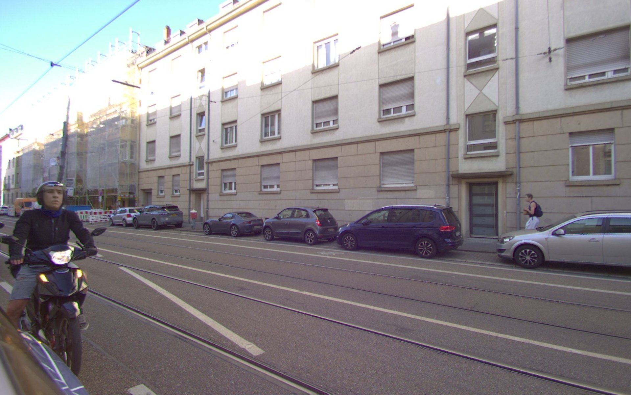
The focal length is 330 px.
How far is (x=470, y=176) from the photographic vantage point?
13.3 m

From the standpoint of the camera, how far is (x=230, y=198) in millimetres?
22563

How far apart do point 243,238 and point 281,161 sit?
5.51m

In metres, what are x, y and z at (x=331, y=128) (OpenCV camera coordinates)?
(1.11, -3.48, 17.38)

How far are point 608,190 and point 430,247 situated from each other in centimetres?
616

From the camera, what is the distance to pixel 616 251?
7588mm

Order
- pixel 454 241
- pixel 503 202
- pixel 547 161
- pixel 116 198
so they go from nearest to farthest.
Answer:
pixel 454 241 < pixel 547 161 < pixel 503 202 < pixel 116 198

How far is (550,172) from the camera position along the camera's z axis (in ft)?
37.9

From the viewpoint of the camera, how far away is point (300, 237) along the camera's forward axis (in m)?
13.7

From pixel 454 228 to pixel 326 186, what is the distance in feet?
29.5

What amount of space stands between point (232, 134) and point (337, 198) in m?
10.0

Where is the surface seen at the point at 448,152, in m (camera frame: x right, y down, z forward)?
(5.72, -1.75, 13.60)

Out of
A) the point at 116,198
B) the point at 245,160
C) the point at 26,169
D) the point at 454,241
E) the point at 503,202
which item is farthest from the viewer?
the point at 26,169

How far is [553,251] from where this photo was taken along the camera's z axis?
27.4ft

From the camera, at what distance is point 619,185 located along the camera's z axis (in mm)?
10466

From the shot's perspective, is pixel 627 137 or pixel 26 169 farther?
pixel 26 169

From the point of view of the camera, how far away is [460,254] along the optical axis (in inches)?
424

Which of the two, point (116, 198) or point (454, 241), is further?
point (116, 198)

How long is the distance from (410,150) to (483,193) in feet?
11.5

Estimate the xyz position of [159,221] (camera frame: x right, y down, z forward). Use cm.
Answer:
(-967, 158, 2104)

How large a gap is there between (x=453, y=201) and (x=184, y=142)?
2107 centimetres

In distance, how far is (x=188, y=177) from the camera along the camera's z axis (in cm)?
2587

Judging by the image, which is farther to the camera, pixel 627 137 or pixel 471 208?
pixel 471 208
